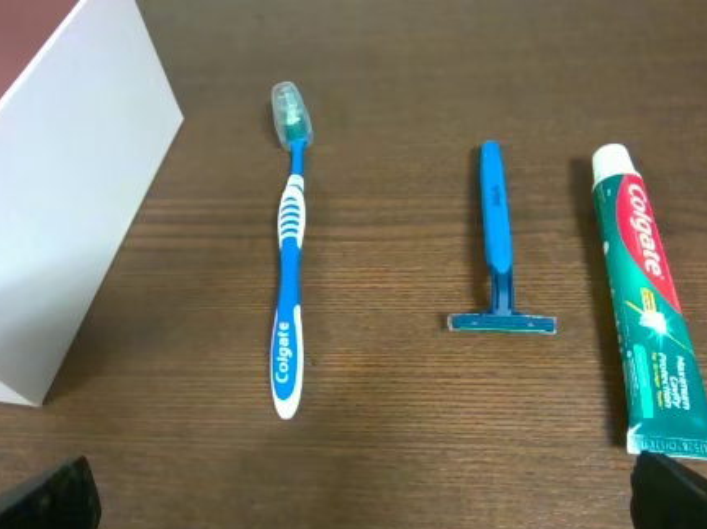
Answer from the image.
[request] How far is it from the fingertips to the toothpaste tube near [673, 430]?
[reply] 5.8 inches from the fingertips.
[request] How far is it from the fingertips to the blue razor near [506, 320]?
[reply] 5.5 inches from the fingertips.
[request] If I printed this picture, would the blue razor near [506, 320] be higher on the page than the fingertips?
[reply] Yes.
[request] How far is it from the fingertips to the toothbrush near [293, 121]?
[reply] 9.1 inches from the fingertips.
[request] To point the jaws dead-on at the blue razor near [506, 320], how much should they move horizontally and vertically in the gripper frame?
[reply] The in-plane displacement from the gripper axis to the blue razor near [506, 320] amounts to 2.5 inches to the right and 1.2 inches down.
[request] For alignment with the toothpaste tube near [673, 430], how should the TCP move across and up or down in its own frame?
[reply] Move the gripper 4.5 inches to the right and 2.0 inches down.
